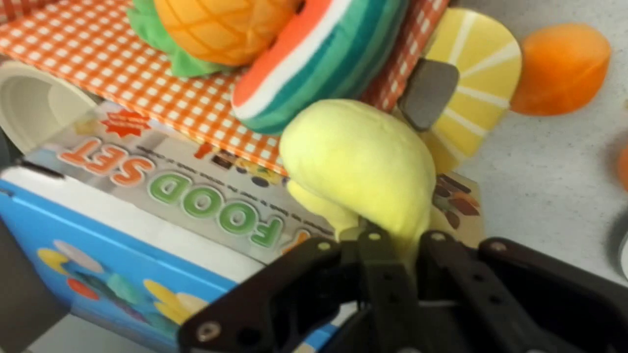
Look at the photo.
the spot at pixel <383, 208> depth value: 5.7 inches.
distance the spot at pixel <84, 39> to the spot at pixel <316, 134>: 7.9 inches.
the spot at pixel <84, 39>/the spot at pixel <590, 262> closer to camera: The spot at pixel <84, 39>.
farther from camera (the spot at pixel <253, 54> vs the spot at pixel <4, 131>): The spot at pixel <4, 131>.
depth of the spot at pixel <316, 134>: 5.8 inches.
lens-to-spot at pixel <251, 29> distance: 6.8 inches.
